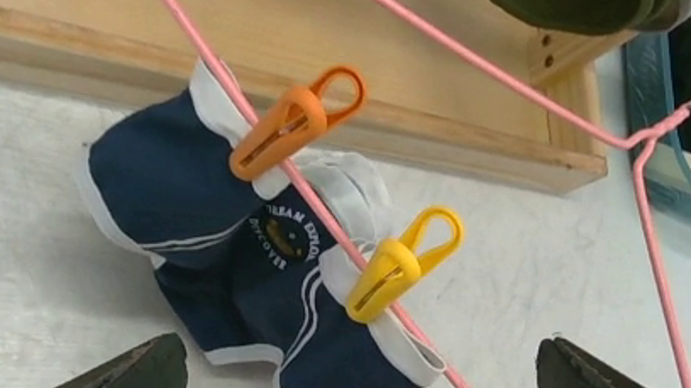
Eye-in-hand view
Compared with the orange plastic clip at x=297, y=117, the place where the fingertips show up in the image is lower.
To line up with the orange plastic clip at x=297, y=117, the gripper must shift left.
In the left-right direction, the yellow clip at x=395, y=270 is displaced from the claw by 0.7 cm right.
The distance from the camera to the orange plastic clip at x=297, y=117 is 21.1 cm.
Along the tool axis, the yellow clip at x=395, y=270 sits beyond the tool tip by 6.3 cm.
